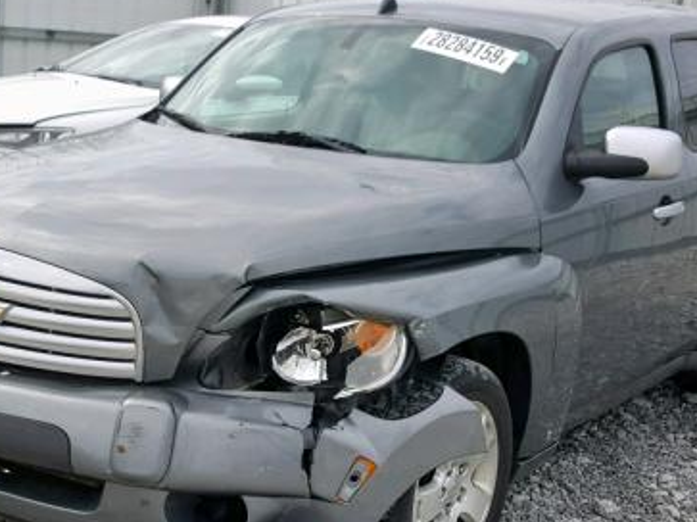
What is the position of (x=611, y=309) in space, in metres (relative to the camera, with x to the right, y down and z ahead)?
(0.90, 0.17, 4.05)

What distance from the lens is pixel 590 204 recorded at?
12.7 ft

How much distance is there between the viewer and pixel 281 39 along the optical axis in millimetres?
4566

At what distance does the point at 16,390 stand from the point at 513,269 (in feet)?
4.83

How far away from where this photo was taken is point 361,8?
454 cm

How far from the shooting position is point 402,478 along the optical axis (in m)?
2.91

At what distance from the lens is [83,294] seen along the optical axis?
2828 mm

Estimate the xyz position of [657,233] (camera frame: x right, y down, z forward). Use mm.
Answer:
(1114, -100, 4280)

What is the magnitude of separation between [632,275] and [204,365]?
6.21 ft

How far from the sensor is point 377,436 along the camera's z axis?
2830mm

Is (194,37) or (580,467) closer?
(580,467)

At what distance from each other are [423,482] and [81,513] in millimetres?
941

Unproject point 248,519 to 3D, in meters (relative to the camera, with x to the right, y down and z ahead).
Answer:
(-0.24, 0.62, 2.80)

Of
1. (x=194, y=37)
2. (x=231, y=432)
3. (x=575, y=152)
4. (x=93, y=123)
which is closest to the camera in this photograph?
(x=231, y=432)

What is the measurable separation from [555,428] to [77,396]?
5.51ft

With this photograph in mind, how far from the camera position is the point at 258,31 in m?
4.79

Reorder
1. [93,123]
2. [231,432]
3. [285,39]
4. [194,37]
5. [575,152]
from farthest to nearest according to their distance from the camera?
[194,37] → [93,123] → [285,39] → [575,152] → [231,432]

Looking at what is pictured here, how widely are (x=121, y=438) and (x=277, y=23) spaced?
249cm

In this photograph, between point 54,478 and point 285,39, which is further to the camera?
point 285,39

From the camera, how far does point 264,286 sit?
9.49 feet

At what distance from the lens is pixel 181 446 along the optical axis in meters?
2.69

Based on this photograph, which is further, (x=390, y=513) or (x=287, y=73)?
(x=287, y=73)

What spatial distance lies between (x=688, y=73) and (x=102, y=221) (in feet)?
9.05
